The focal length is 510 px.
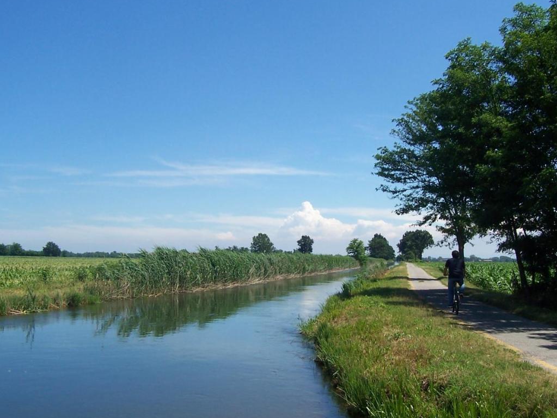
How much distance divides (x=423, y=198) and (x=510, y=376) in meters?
29.0

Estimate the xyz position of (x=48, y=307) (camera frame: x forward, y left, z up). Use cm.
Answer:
(2425, 1064, -457)

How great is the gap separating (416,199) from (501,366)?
28.4 meters

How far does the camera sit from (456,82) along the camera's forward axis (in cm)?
1982

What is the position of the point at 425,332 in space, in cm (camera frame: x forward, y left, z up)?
(1130, -330, -277)

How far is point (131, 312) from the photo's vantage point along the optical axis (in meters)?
24.4

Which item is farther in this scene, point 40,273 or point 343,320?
point 40,273

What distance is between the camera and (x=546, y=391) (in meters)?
6.44

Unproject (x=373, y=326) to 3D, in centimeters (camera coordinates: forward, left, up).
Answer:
(1249, -234, -289)

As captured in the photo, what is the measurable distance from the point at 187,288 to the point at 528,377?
30.5 meters

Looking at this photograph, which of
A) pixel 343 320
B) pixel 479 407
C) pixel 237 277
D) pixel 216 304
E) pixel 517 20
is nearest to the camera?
pixel 479 407

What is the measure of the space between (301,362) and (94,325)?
10.5 m

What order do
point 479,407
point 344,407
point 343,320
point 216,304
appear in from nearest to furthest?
1. point 479,407
2. point 344,407
3. point 343,320
4. point 216,304

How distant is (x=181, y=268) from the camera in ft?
116

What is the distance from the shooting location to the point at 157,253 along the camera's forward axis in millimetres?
33915

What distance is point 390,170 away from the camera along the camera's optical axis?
36.7 m

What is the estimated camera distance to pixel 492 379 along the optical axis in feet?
23.6

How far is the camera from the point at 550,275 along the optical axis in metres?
18.7

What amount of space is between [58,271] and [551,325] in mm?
27306

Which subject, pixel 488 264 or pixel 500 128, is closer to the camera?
pixel 500 128

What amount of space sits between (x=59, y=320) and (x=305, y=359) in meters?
12.3

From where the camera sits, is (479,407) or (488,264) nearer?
(479,407)

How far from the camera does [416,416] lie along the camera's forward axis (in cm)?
710
